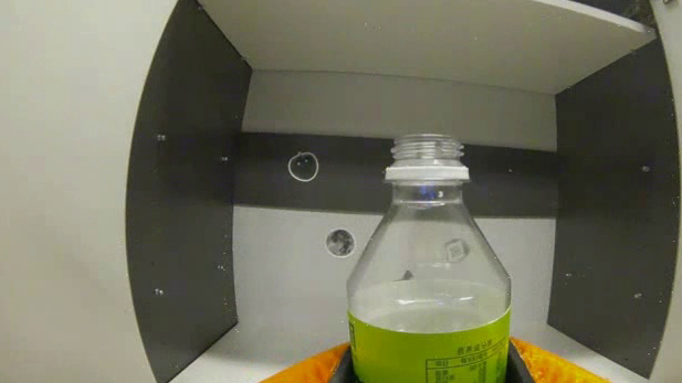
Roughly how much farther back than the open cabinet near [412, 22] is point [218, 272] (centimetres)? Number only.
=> 12.2
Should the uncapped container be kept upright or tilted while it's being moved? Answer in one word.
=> Upright
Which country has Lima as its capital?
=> Peru
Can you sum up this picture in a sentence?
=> A clear plastic bottle with a green label and no cap is held in front of an open cabinet with grey and white panels.
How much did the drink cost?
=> I can't tell the price from the photo.
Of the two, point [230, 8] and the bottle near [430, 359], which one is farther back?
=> point [230, 8]
